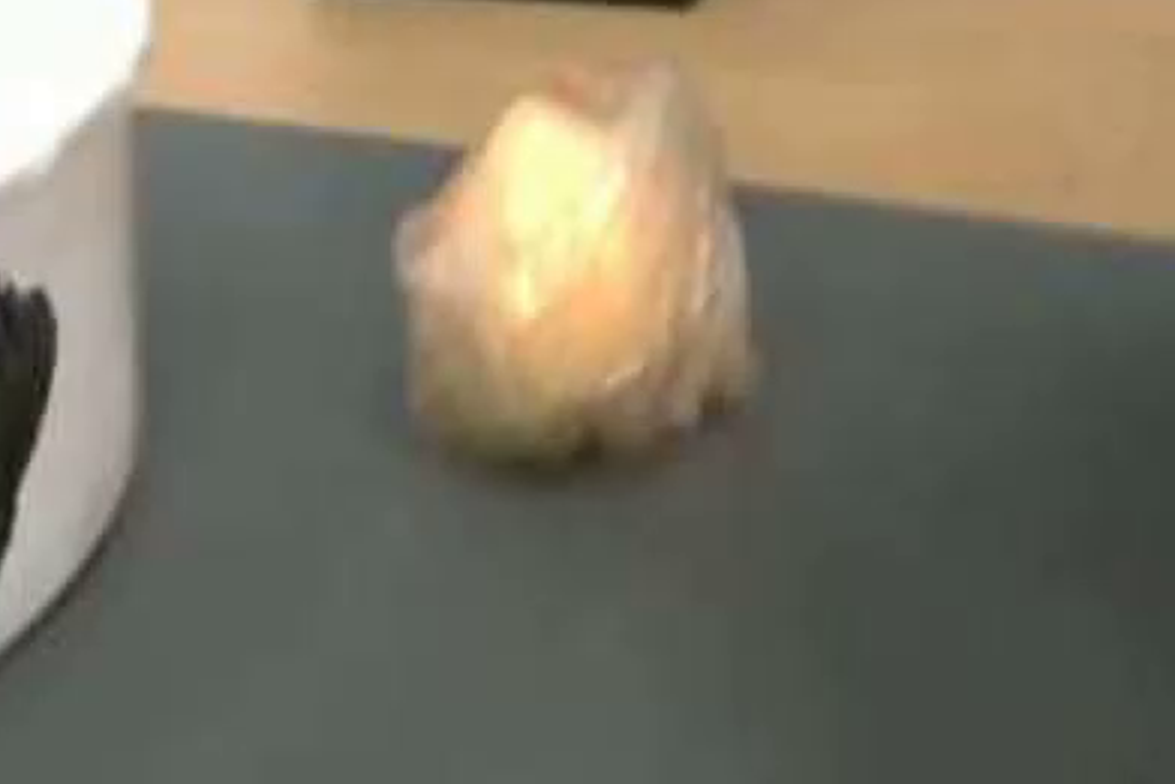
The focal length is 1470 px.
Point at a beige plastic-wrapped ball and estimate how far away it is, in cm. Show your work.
Location: (569, 271)
Edges: (403, 290), (740, 245)
Size in pixels = √((740 − 403)² + (290 − 245)²) = 340 px
Real size ≈ 8.3 cm
Distance from the camera = focal length × real size ÷ size in pixels = 1470 × 8.3 ÷ 340 = 35.9 cm
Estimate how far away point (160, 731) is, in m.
0.315
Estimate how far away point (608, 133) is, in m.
0.356
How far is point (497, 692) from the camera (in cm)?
31.3
